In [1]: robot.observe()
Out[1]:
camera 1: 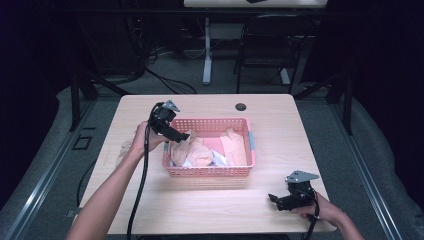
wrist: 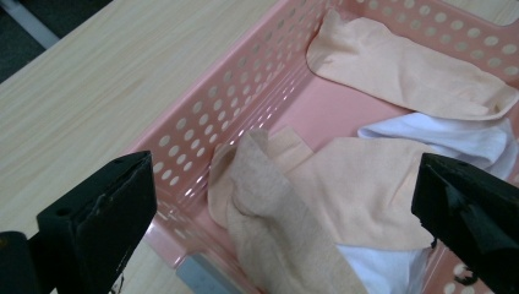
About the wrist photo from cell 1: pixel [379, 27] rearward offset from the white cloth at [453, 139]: 0.07 metres
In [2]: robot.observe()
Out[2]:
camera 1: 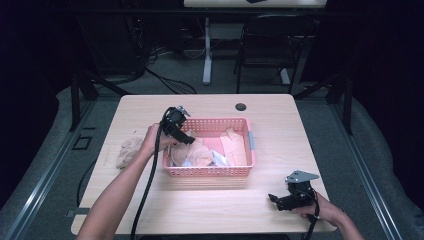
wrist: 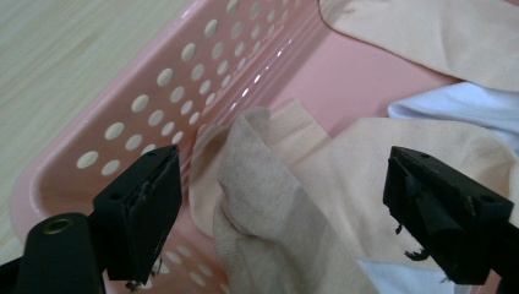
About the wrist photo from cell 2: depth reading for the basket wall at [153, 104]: 0.12 metres
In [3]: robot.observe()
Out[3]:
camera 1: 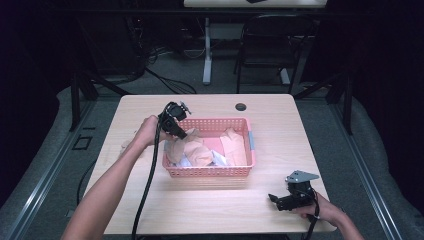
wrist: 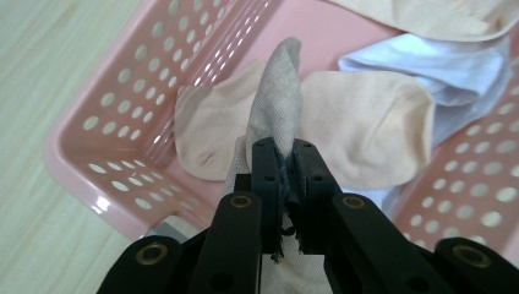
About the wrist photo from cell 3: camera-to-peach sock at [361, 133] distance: 0.18 metres
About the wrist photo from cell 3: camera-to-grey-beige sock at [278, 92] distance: 0.11 metres
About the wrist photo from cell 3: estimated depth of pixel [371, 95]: 0.18 metres
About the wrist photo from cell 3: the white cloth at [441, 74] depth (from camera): 0.17 metres
